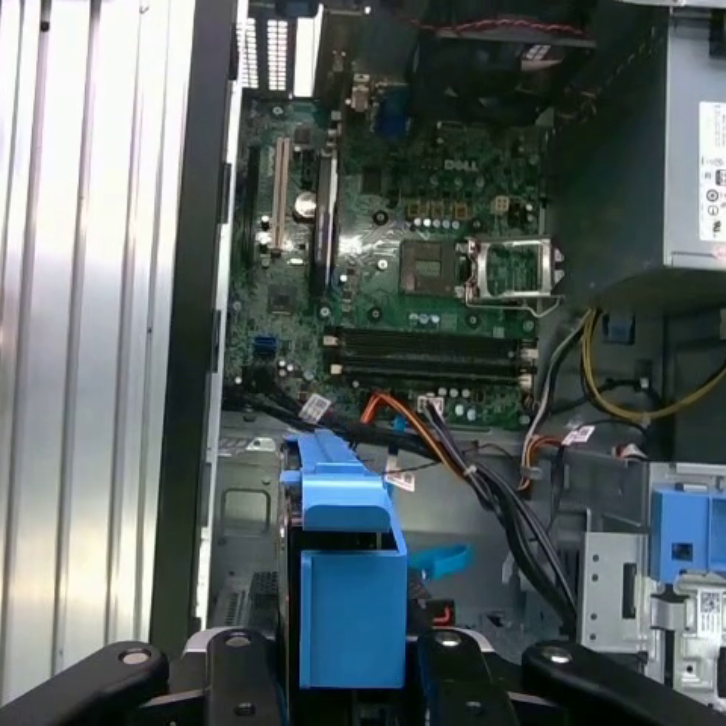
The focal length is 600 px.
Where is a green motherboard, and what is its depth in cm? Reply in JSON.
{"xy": [354, 220], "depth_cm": 46.2}
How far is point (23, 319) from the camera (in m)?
0.470
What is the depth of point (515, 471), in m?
0.455
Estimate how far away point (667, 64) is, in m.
0.327
